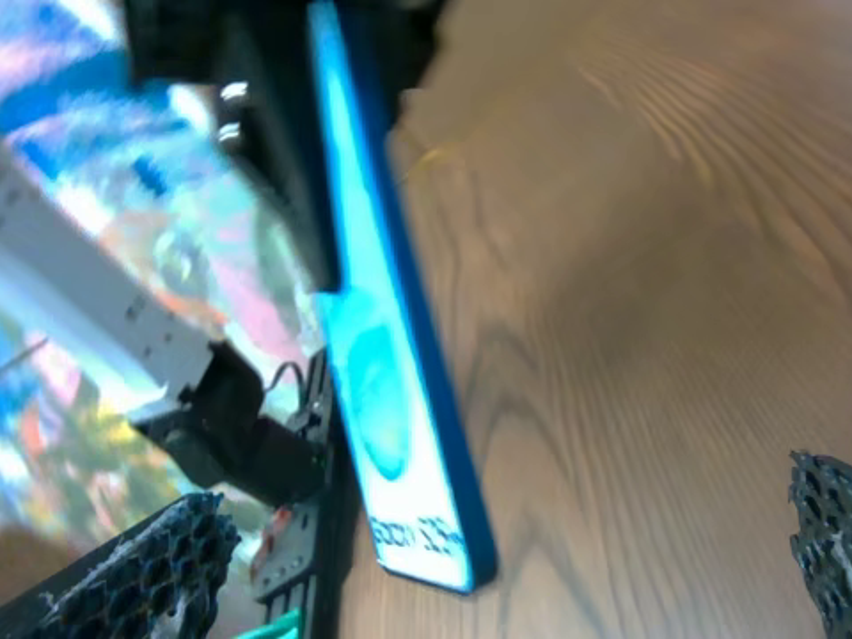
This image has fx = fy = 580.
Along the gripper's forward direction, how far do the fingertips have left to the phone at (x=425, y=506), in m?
0.034 metres.
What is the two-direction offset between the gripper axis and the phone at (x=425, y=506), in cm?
1.5 centimetres to the left and 2.7 centimetres down.
